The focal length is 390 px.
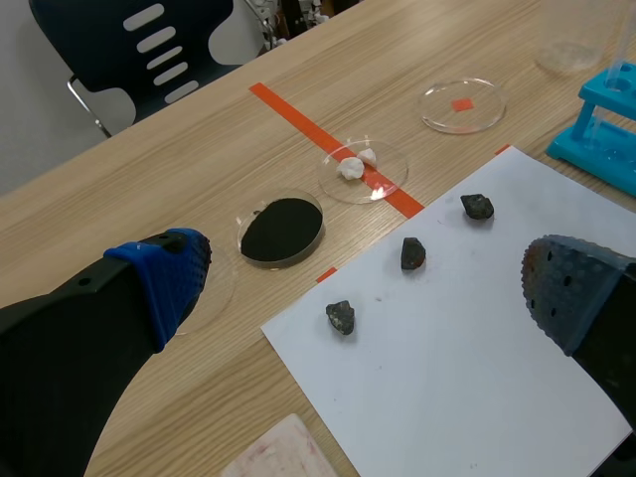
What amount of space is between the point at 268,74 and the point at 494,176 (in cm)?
34.5

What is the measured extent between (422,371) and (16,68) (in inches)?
43.15

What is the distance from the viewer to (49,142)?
1.000 meters

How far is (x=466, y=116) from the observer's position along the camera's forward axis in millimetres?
419

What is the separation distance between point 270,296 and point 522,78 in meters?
0.376

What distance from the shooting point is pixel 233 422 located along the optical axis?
279 millimetres

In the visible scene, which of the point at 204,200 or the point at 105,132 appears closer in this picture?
the point at 204,200

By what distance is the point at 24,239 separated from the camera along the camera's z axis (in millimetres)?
438

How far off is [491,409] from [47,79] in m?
1.150

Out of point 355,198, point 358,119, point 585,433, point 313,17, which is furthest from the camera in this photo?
point 313,17

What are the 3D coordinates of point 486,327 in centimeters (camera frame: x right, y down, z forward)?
(12.1, 6.0, 28.5)

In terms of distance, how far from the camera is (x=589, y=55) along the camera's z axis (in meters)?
0.415

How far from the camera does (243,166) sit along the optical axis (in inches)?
17.37

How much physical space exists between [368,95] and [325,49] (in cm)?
13.8

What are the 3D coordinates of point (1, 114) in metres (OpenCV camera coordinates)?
(-0.747, -0.306, 0.903)

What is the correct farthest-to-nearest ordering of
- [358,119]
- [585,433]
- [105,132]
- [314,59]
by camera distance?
[105,132] → [314,59] → [358,119] → [585,433]

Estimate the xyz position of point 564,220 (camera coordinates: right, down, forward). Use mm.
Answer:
(203, -21, 324)

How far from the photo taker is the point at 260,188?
415 mm

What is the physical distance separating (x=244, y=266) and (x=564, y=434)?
0.268 meters

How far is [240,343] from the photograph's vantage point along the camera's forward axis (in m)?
0.314

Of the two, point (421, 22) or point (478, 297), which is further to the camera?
point (421, 22)

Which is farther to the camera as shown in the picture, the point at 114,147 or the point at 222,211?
the point at 114,147

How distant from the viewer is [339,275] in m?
0.334
